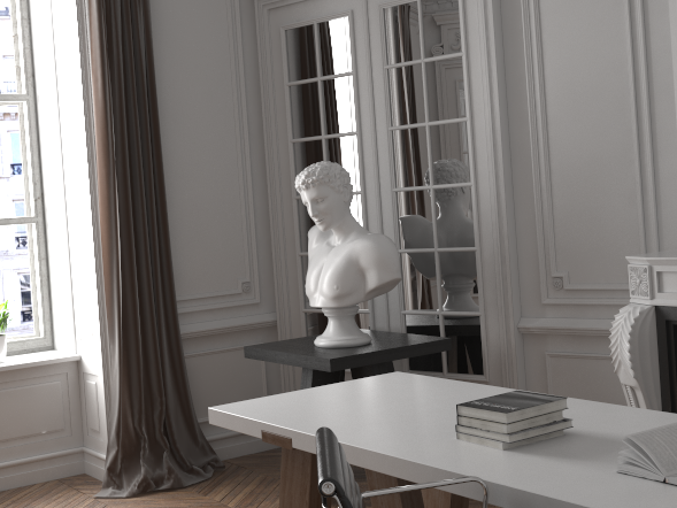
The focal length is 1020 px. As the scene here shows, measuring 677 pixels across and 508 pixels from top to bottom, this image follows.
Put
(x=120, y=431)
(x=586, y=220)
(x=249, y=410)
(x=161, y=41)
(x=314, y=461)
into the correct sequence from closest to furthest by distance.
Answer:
(x=314, y=461), (x=249, y=410), (x=586, y=220), (x=120, y=431), (x=161, y=41)

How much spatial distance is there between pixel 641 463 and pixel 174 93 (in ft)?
12.9

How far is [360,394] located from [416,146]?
202cm

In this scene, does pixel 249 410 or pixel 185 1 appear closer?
pixel 249 410

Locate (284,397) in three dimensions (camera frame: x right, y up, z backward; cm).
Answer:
(-20, -53, -381)

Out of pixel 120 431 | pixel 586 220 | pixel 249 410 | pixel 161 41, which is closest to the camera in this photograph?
pixel 249 410

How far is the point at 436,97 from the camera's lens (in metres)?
5.34

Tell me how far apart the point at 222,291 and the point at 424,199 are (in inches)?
53.7

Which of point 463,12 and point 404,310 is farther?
point 404,310

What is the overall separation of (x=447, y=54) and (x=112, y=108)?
1807mm

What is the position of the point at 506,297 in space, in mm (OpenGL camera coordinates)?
(835, -214, -5179)

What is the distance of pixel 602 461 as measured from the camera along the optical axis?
2688 mm

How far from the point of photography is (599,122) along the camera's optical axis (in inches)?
192

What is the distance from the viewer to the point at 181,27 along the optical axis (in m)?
5.82

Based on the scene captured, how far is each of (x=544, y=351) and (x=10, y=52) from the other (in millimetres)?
5640

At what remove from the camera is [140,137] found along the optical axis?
18.3 ft

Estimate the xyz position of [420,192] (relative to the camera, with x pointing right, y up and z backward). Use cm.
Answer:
(43, 33, -545)

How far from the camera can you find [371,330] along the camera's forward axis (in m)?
5.60

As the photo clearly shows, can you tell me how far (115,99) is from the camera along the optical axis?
545cm

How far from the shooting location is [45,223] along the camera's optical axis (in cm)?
602

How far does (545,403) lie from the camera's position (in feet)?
9.65

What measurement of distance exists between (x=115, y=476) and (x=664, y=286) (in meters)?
2.94

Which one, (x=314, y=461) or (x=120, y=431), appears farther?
(x=120, y=431)
